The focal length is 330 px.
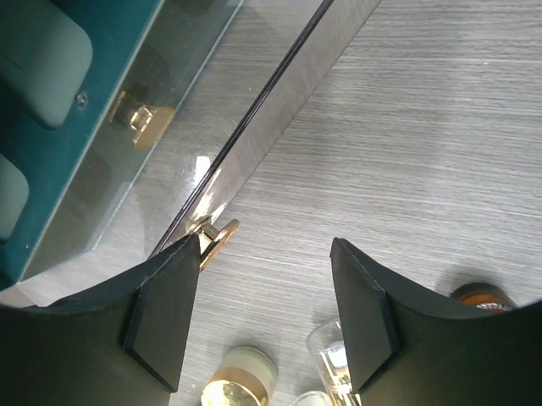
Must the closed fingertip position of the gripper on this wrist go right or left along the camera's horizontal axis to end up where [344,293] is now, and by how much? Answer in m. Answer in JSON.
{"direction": "right", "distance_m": 0.030}

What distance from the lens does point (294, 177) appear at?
26.4cm

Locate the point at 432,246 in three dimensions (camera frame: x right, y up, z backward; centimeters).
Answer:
(11.9, -3.3, -24.6)

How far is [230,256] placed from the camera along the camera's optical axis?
11.62 inches

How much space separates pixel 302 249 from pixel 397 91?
0.140m

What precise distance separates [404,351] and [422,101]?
0.202 meters

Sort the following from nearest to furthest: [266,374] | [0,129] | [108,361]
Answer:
[108,361]
[0,129]
[266,374]

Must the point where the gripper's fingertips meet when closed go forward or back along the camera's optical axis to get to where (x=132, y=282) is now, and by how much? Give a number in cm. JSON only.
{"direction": "back", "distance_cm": 6.1}

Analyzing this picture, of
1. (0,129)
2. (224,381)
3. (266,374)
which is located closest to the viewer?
(0,129)

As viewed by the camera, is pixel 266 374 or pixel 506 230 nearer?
pixel 506 230

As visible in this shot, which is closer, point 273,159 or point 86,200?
point 273,159

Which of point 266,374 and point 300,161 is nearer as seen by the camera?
point 300,161

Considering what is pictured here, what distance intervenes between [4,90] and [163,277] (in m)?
0.206

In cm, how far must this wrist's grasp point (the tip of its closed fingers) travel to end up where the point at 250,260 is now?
14.6

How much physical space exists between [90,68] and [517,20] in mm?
262

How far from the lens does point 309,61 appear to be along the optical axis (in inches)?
4.91

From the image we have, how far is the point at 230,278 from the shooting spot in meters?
0.300

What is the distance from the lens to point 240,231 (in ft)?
0.941

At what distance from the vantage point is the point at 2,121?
22.1 cm

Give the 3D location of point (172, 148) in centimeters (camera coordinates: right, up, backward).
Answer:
(-8.7, 4.7, -28.7)

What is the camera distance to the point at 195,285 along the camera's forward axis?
0.136 metres

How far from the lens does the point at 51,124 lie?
21.4cm

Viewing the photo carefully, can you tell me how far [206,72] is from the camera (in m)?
0.264

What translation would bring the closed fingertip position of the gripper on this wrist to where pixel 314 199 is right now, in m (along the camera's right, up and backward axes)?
(0.036, 0.021, -0.114)

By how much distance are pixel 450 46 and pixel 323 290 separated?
201 millimetres

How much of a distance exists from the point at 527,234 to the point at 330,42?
8.01 inches

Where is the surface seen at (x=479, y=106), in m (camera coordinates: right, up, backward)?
(0.138, 0.064, -0.218)
